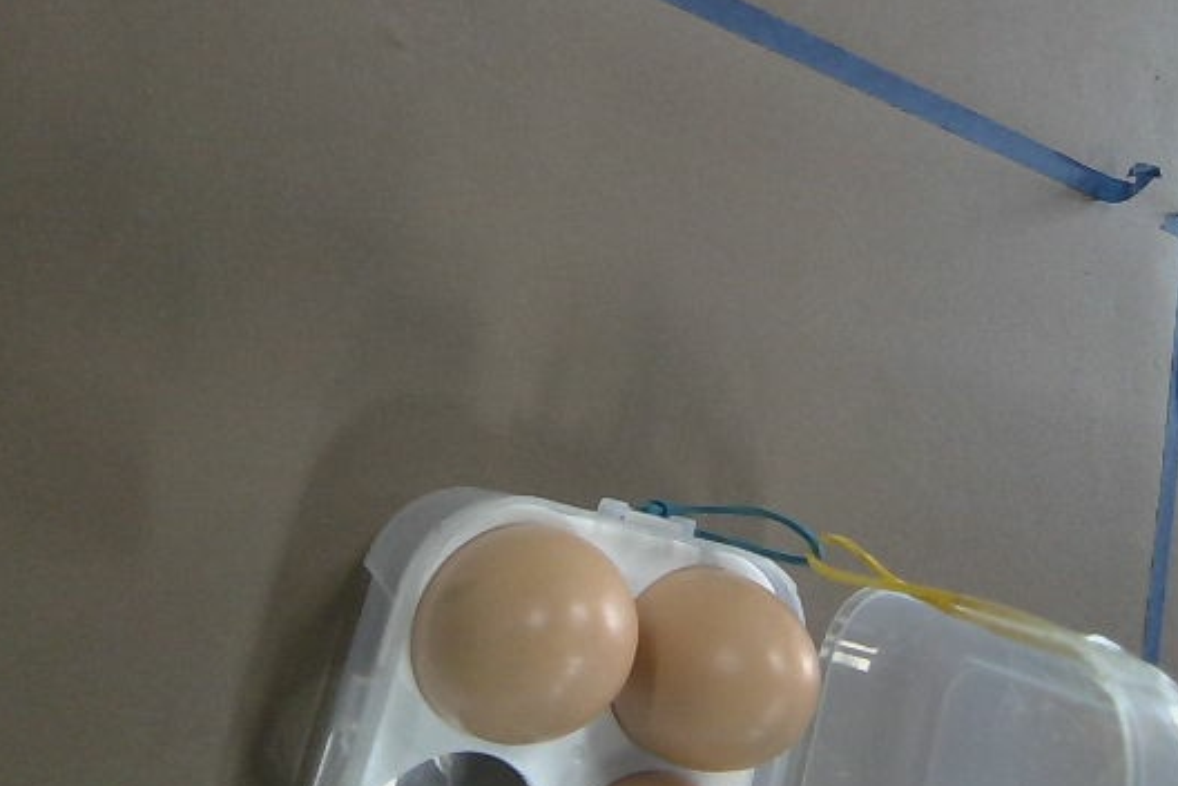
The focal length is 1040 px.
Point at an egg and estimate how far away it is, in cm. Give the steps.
Position in the image: (525, 621)
Opposite edges: (427, 585), (623, 683)
Span in pixels = sqrt((623 - 427)^2 + (683 - 585)^2) = 219 px
Actual span ≈ 4.4 cm
Depth = focal length * actual span / span in pixels = 1040 * 4.4 / 219 = 20.9 cm
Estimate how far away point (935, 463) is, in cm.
33.3
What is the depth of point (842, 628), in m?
0.254
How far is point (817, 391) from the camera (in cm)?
30.7
